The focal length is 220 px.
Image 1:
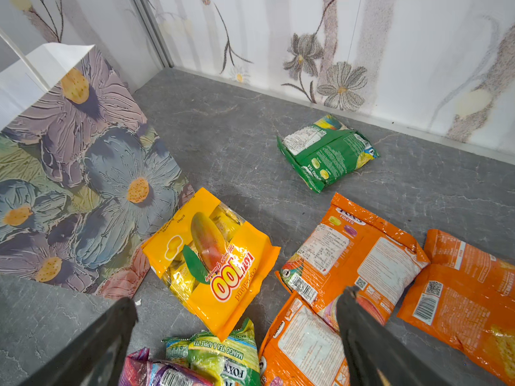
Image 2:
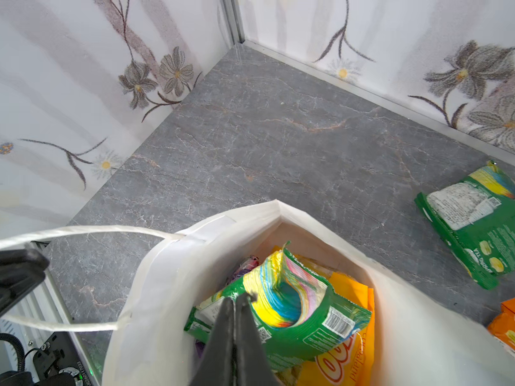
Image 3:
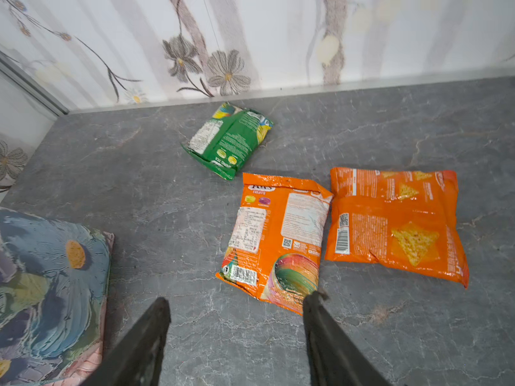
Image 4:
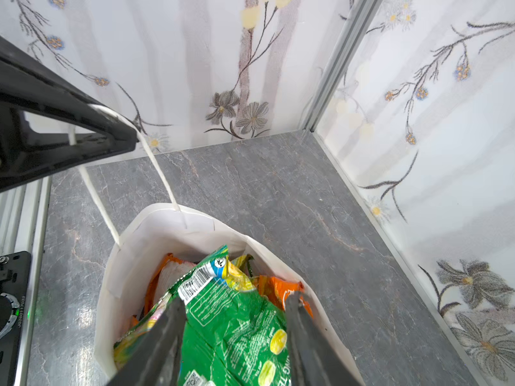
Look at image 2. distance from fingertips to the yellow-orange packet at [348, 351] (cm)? About 21.1 cm from the yellow-orange packet at [348, 351].
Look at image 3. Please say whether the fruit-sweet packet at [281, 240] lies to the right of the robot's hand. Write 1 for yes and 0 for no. 1
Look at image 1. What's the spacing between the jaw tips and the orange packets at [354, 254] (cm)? About 25.7 cm straight-line.
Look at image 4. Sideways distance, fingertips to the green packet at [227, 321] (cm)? 0.4 cm left, more or less.
